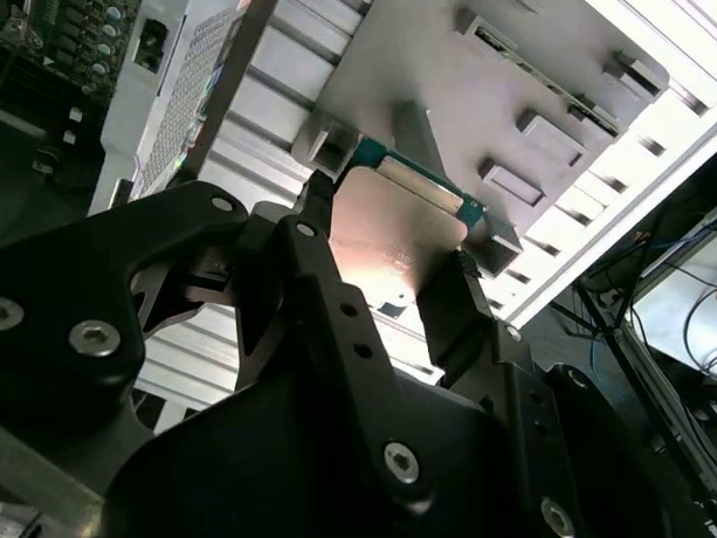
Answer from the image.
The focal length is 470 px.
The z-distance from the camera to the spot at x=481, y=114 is 36.0 centimetres.
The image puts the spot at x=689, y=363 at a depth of 154.2 centimetres.
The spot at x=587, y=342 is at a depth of 165.7 centimetres.
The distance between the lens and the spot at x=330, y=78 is 34.7 centimetres.
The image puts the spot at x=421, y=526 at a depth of 6.1 centimetres.
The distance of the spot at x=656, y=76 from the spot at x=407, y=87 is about 17.2 centimetres.
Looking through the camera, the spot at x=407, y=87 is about 34.9 centimetres away.
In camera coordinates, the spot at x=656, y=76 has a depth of 32.0 centimetres.
